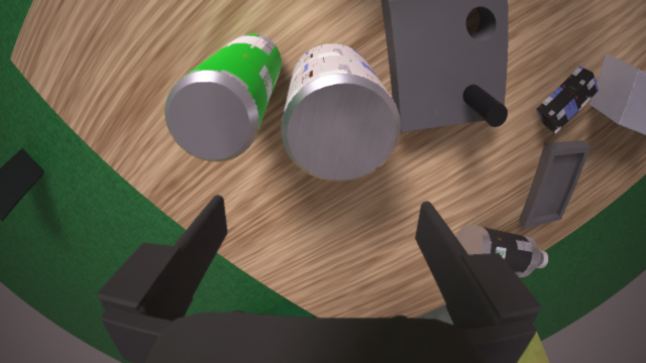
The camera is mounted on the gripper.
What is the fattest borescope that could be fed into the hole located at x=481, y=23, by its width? 0.031 m.
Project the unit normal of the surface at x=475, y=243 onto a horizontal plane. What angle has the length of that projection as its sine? 90 degrees.
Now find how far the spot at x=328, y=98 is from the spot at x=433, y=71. 0.123 m.
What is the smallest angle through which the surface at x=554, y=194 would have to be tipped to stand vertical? 90 degrees.
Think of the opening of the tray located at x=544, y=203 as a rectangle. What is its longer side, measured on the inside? 0.117 m.
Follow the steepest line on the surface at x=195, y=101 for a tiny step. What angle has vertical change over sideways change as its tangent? 0 degrees.
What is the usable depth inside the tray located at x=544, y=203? 0.009 m.
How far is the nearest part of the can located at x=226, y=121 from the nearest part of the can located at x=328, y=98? 0.011 m.
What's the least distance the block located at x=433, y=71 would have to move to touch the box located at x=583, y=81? 0.068 m.
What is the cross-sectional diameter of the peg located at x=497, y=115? 0.021 m.
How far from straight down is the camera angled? 36 degrees.
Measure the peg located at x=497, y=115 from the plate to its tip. 0.047 m.
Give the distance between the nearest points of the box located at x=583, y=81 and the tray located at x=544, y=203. 0.030 m.
